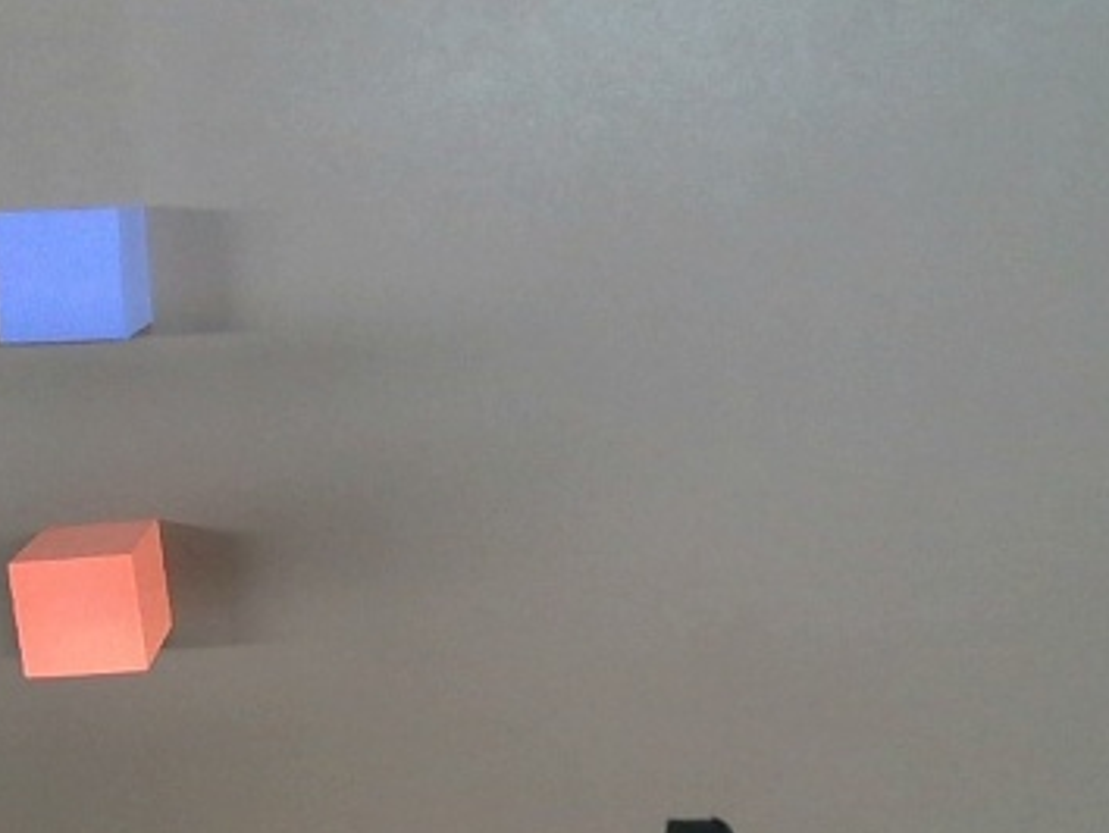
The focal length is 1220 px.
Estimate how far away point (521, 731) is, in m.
0.662
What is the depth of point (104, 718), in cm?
66.9
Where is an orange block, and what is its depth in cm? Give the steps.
Position in the image: (86, 599)
Opposite edges: (13, 609), (169, 592)
Apparent size = √((169 − 13)² + (609 − 592)²) = 157 px
Physical size ≈ 7.8 cm
Depth = focal length × physical size / apparent size = 1220 × 7.8 / 157 = 60.6 cm
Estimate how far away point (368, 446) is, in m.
0.632
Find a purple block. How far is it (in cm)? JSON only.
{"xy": [67, 270], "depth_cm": 55.8}
